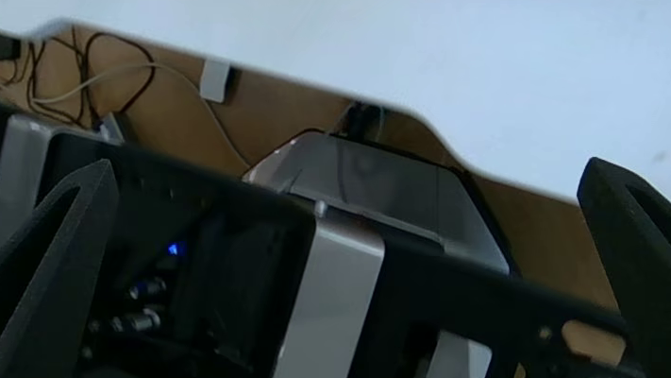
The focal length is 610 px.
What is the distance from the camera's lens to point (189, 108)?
795 millimetres

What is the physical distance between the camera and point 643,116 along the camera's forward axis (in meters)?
0.355

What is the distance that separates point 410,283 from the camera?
1.281 ft

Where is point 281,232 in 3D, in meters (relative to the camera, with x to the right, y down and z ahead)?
(-0.038, 0.031, 0.423)

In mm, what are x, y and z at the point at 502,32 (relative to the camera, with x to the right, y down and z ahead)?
(102, -96, 386)

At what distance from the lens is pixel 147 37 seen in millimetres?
484

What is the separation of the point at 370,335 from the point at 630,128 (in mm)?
198

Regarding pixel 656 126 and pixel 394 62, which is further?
pixel 394 62

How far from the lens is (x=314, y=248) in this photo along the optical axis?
415mm

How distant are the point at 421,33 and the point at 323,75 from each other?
0.072 m

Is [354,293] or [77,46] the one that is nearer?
[354,293]

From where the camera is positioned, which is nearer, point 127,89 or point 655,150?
point 655,150

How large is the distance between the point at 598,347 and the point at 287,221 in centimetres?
20.6

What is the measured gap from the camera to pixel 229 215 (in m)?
0.438

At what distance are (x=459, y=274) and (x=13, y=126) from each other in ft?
1.319

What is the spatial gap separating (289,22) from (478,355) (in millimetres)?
260

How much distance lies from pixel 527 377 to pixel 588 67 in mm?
184

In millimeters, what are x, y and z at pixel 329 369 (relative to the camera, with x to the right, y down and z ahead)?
(-5, 120, 402)

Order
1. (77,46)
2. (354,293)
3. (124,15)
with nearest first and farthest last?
(354,293), (124,15), (77,46)

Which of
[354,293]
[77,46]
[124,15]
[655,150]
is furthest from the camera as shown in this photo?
[77,46]

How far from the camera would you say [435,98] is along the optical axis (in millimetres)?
397

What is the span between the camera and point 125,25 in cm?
49.3

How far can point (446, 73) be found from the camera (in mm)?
396
